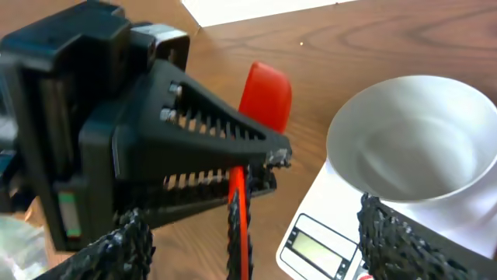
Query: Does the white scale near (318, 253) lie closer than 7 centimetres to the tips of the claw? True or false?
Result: False.
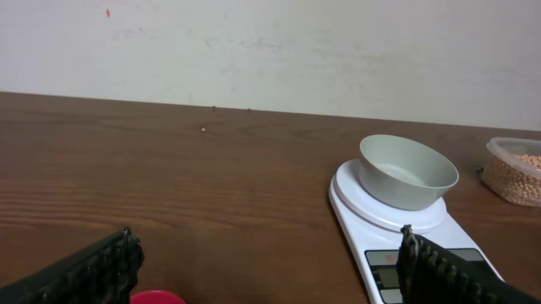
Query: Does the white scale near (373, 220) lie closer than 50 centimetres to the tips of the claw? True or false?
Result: True.
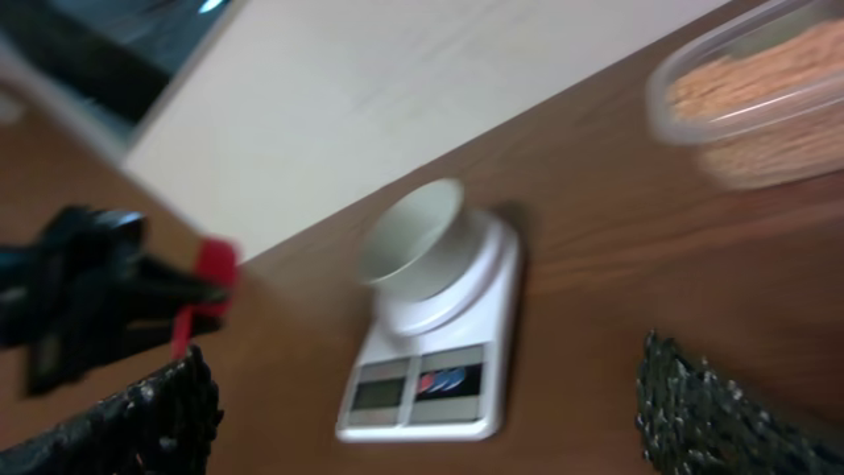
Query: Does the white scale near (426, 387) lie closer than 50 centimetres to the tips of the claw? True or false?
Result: True.
